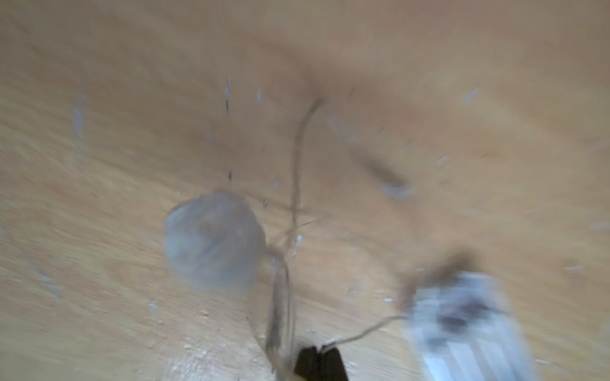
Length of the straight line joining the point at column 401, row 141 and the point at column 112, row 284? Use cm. 19.0 cm
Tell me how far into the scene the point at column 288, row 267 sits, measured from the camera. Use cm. 17.9 cm
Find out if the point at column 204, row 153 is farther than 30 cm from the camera no
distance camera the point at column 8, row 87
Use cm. 17.2 cm
